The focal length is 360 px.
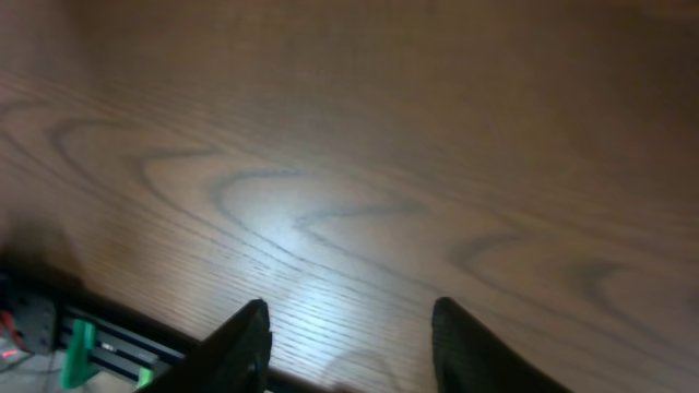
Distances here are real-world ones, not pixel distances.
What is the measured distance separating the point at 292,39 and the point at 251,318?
0.29m

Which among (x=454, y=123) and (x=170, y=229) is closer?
(x=454, y=123)

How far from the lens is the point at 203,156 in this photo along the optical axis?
1.139 feet

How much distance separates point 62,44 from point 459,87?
40.8 centimetres

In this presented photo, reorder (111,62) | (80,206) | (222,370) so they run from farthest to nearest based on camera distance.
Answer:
(80,206) → (111,62) → (222,370)

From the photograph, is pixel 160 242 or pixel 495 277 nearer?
pixel 495 277

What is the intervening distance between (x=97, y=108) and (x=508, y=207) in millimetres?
416

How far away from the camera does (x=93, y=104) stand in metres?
0.37

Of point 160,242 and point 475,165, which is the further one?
point 160,242

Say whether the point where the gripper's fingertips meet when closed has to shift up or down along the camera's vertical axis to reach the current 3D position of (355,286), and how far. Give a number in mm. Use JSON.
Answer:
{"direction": "down", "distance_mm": 49}

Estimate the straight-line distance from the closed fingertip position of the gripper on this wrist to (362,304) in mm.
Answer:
240

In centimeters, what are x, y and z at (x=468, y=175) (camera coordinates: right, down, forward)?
(10.0, -1.6, 29.1)

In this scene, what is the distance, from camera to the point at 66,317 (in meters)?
0.39

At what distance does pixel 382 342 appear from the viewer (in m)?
0.32

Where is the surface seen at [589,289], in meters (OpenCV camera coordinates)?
(0.192, 0.075, 0.278)

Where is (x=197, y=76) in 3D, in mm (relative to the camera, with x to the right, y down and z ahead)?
(-144, -114, 340)

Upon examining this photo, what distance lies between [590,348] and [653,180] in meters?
0.14

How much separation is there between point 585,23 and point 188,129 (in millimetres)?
350

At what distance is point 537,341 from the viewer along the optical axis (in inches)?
11.47

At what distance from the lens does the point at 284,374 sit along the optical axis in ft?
1.16

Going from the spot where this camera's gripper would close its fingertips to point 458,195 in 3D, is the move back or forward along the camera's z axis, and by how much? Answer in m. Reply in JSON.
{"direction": "forward", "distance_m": 0.200}

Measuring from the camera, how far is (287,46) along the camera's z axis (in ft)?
1.03

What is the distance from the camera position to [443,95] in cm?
28.8

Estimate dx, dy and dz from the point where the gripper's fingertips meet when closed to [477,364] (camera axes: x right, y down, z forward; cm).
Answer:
(2.4, -0.4, -3.1)

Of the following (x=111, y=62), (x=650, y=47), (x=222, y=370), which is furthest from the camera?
(x=111, y=62)

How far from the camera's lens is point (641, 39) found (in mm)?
252

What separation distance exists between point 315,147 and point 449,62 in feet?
0.44
